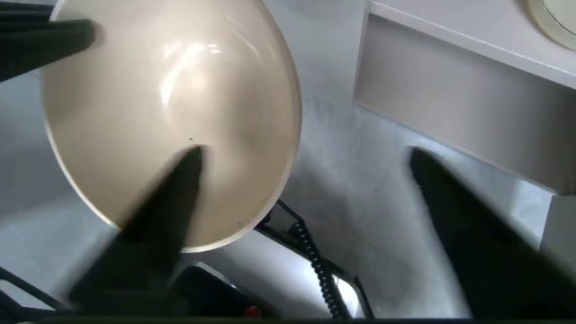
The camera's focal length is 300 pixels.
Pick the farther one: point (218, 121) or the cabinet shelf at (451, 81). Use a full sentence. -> Of the two, point (218, 121) and the cabinet shelf at (451, 81), the farther is the cabinet shelf at (451, 81).
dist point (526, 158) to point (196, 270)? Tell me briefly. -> The straight-line distance between point (526, 158) and point (196, 270) is 0.62 metres.
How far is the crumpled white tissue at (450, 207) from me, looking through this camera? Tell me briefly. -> This photo doesn't show any crumpled white tissue.
